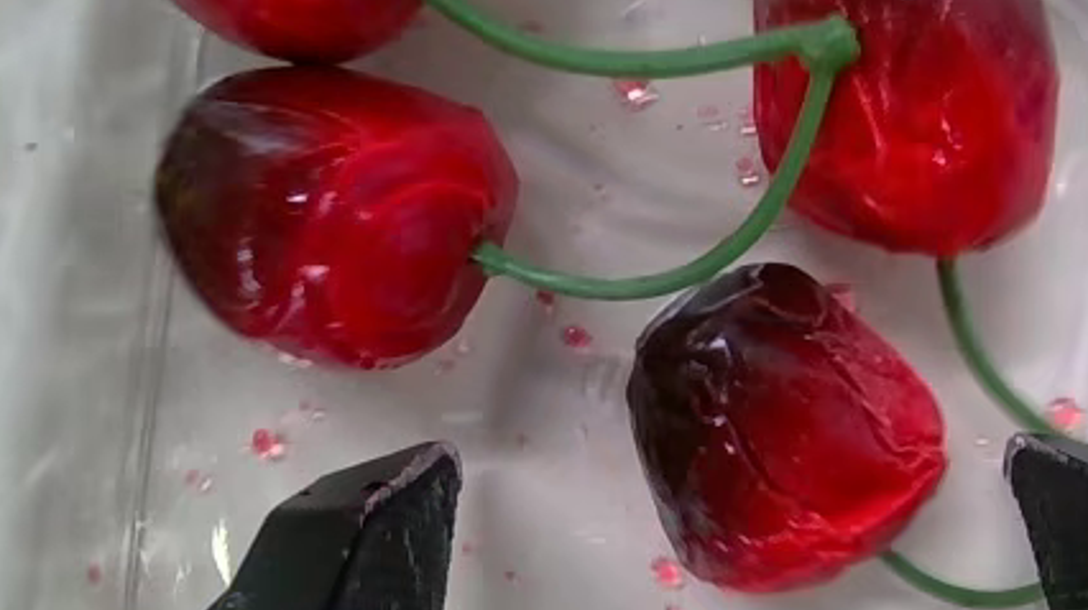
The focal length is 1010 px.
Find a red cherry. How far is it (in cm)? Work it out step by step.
Pixel: (933, 156)
Endpoints: (831, 107), (1056, 62)
Apparent span = sqrt((1056 - 831)^2 + (107 - 62)^2) = 229 px
Actual span: about 2.0 cm
Distance from the camera = focal length * actual span / apparent span = 1010 * 2.0 / 229 = 8.8 cm
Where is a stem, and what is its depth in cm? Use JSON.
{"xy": [540, 274], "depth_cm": 9.8}
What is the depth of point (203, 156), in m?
0.085
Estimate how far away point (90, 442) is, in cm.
10.9
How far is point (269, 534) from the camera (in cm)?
7.7
